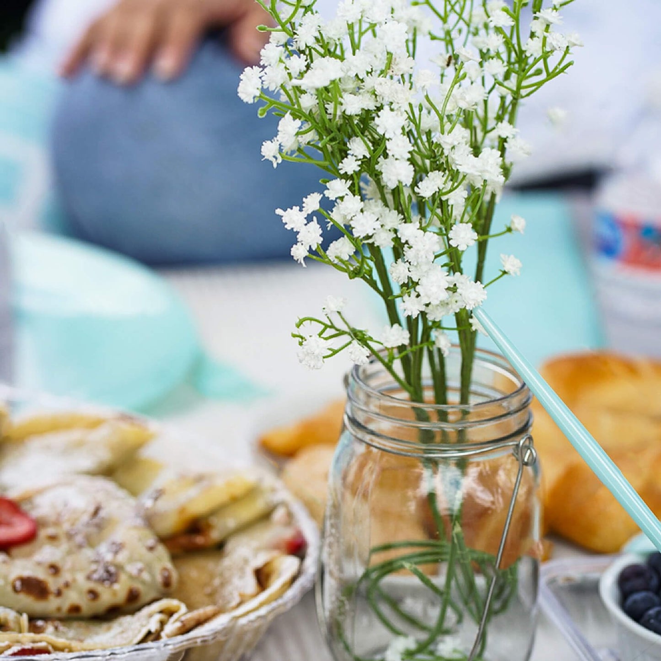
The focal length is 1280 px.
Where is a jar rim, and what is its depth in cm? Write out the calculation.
Location: (472, 407)
Opposite edges: (360, 387), (524, 382)
Apparent size = sqrt((524 - 360)^2 + (387 - 382)^2) = 164 px
Actual size ≈ 6.7 cm
Depth = focal length * actual size / apparent size = 1280 * 6.7 / 164 = 52.3 cm
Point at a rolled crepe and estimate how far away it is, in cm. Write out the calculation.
Location: (190, 500)
Opposite edges: (144, 515), (254, 477)
Apparent size = sqrt((254 - 144)^2 + (515 - 477)^2) = 116 px
Actual size ≈ 5.3 cm
Depth = focal length * actual size / apparent size = 1280 * 5.3 / 116 = 58.5 cm
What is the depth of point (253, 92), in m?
0.469
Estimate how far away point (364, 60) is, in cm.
47.2
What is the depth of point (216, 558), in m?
0.582
